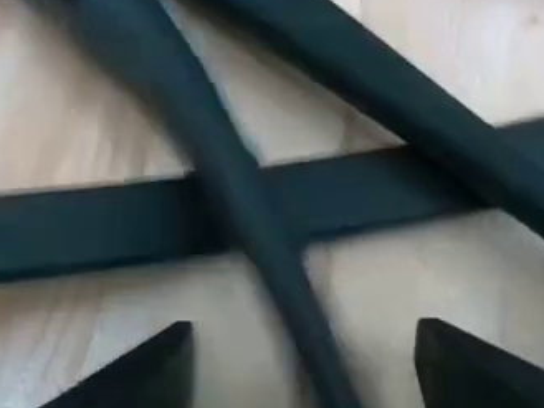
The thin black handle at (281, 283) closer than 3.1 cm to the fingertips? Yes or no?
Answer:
Yes.
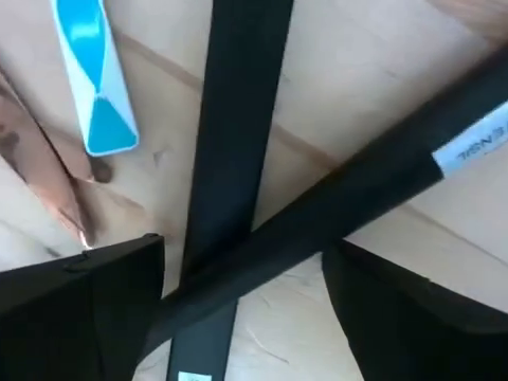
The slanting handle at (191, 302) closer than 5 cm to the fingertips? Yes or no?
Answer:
Yes.
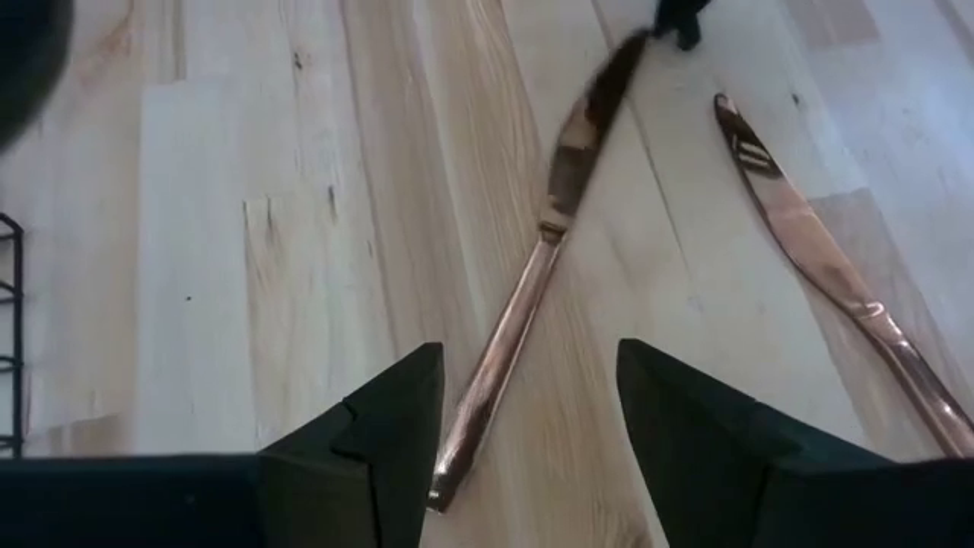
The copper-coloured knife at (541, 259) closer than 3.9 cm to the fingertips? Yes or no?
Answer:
No.
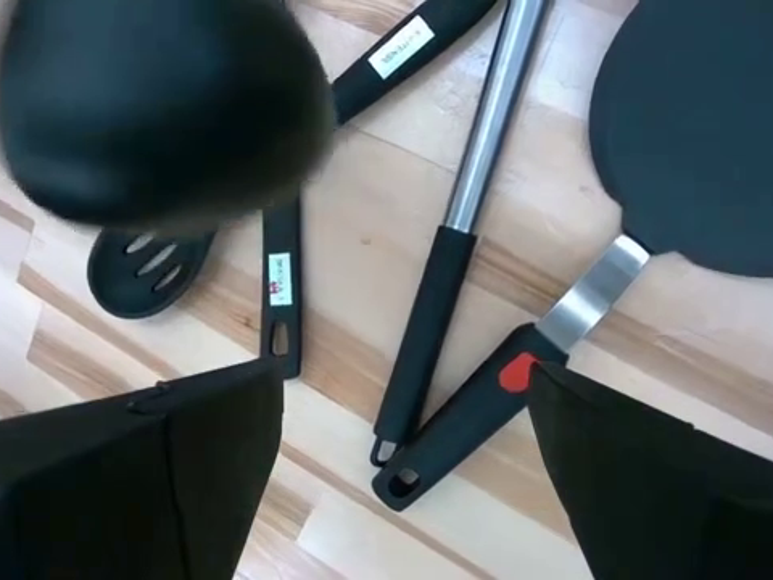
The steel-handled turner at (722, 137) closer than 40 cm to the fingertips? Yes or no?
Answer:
Yes.
